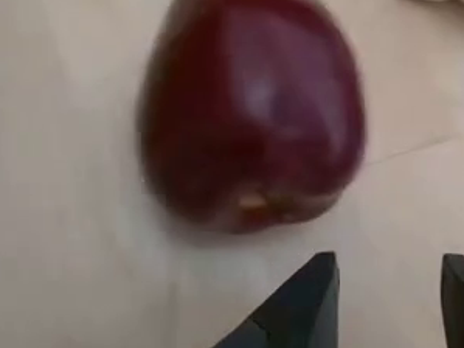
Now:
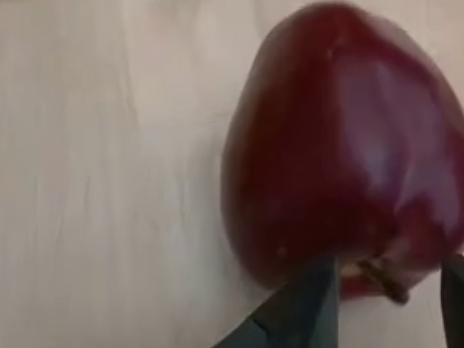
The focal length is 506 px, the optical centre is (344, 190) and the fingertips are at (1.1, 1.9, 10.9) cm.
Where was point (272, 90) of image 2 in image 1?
[172, 44]
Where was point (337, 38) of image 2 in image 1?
out of view
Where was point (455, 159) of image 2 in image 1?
[342, 96]
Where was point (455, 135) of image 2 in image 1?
[344, 75]
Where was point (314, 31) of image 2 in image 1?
out of view
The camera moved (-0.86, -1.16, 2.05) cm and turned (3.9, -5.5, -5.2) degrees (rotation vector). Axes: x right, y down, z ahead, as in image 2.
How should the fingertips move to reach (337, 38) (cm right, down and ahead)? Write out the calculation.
Same point in image 1: out of view, so can't triangulate
Depth ~ 12.3 cm
Right of the camera = (x - centre x) * depth / focal length = (337 - 344) * 12.3 / 506 = -0.2 cm
Down from the camera = (y - centre y) * depth / focal length = (38 - 190) * 12.3 / 506 = -3.7 cm
From the fingertips = (right, down, depth) - fingertips = (-0.2, -3.7, 12.3) - (1.1, 1.9, 10.9) = (-1.3, -5.6, 1.4) cm
Would the fingertips close on that exact spot? no
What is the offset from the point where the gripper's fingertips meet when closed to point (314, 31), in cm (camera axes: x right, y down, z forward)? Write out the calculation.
Same point in image 1: out of view, so can't triangulate
Depth ~ 12.6 cm
Right of the camera = (x - centre x) * depth / focal length = (314 - 344) * 12.6 / 506 = -0.7 cm
Down from the camera = (y - centre y) * depth / focal length = (31 - 190) * 12.6 / 506 = -4.0 cm
From the fingertips = (right, down, depth) - fingertips = (-0.7, -4.0, 12.6) - (1.1, 1.9, 10.9) = (-1.8, -5.9, 1.7) cm
Would the fingertips close on that exact spot? no
